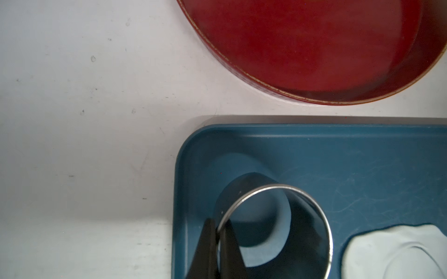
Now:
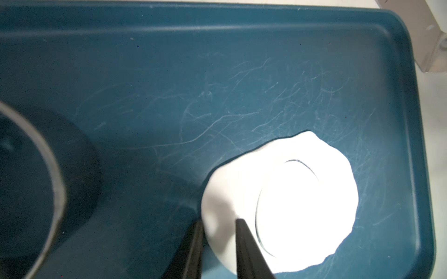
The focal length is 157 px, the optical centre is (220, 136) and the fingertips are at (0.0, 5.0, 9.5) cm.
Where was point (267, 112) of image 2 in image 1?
[394, 201]
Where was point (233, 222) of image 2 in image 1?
out of view
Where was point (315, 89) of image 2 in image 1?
[439, 189]
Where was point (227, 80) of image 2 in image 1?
[365, 172]
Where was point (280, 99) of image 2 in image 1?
[406, 192]
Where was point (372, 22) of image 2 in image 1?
out of view
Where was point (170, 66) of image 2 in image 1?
[329, 159]
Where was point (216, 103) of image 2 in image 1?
[356, 187]
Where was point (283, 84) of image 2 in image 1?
[409, 181]
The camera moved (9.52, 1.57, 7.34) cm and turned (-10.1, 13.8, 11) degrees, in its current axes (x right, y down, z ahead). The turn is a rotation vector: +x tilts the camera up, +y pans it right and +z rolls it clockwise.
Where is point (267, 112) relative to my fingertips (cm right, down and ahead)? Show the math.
Match in image 1: (394, 201)
Lens distortion: small
Corrected for the turn = (394, 201) rotated by (10.1, -13.8, -11) degrees = (327, 138)
Parallax in x = 327 - 267 = 60 px
Pixels from centre = 327 - 220 = 107 px
Depth = (focal length × move right - pixels from centre × move ahead) / parallax = (157 × 9.52 - 107 × 7.34) / 60 = (1494.64 - 785.38) / 60 = 709.26 / 60 = 11.8 cm
Right of the camera = (x - centre x) × depth / focal length = (267 - 220) × 11.8 / 157 = 3.5 cm
Down from the camera = (y - centre y) × depth / focal length = (112 - 136) × 11.8 / 157 = -1.8 cm
From the fingertips = (right, down, depth) - fingertips = (3.5, -1.8, 11.8) - (0.0, 5.0, 9.5) = (3.5, -6.8, 2.3) cm
Between the fingers? no
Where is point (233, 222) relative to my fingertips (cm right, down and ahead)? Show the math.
Match in image 1: out of view, so can't triangulate
Estimated depth ≈ 10.5 cm
Right of the camera ≈ 0.8 cm
Down from the camera ≈ 5.4 cm
From the fingertips = (right, down, depth) - fingertips = (0.8, 5.4, 10.5) - (0.0, 5.0, 9.5) = (0.8, 0.4, 1.0) cm
Between the fingers? maybe
